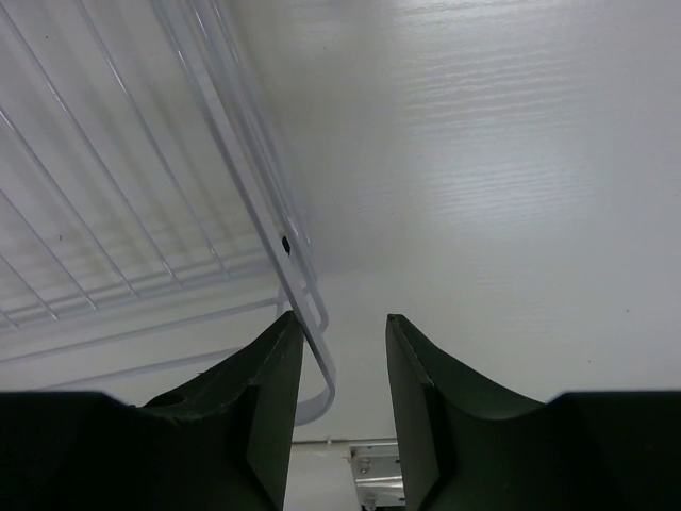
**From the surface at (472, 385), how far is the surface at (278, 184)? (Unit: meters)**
0.172 metres

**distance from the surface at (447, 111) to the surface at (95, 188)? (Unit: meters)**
0.196 metres

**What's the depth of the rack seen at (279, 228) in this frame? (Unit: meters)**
0.243 metres

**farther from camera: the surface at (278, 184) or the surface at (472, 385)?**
the surface at (278, 184)

